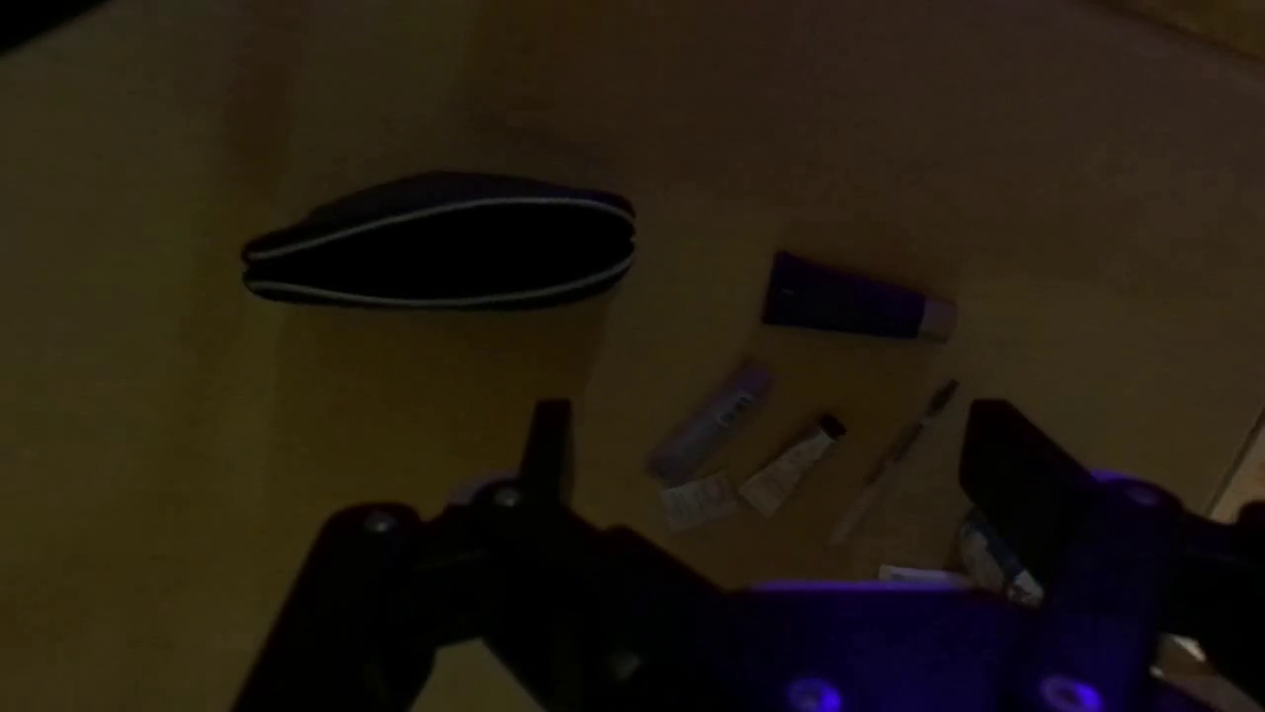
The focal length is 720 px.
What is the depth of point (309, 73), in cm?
41.0
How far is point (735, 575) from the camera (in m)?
0.52
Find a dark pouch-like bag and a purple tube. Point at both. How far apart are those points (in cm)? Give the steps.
Dark pouch-like bag: pixel (441, 252), depth ≈ 32.5 cm
Purple tube: pixel (711, 422), depth ≈ 48.2 cm
Offset across the image ≈ 16.4 cm
Depth offset = 48.2 - 32.5 = 15.7 cm
Distance = √(offset across the image² + depth offset²) = √(16.4² + 15.7²) = 22.7 cm
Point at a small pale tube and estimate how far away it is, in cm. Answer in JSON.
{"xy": [785, 470], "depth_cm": 49.2}
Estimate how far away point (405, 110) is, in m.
0.42
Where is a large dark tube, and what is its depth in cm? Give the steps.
Location: (844, 298)
Edge pixels: (768, 286), (952, 317)
Size in pixels = √((952 - 768)² + (317 - 286)²) = 187 px
Actual size ≈ 12.1 cm
Distance = focal length × actual size / size in pixels = 720 × 12.1 / 187 = 46.6 cm
